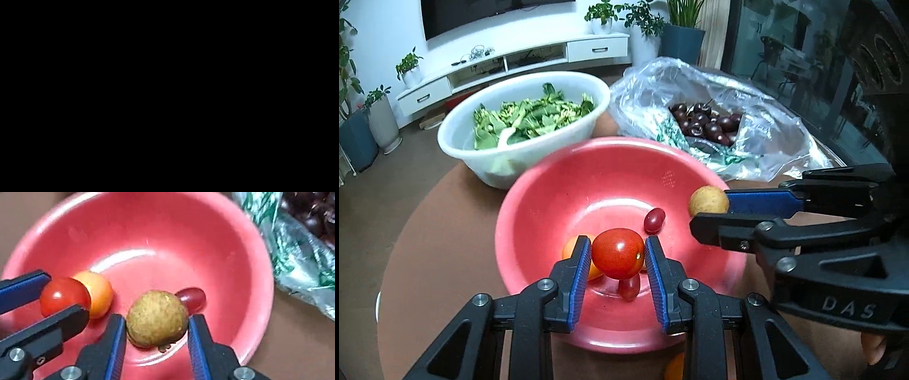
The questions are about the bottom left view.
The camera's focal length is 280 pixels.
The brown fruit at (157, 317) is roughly 28 millimetres across.
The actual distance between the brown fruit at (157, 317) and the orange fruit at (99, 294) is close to 101 millimetres.
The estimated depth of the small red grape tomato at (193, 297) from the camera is 207 millimetres.
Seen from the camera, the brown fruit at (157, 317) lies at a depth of 114 millimetres.
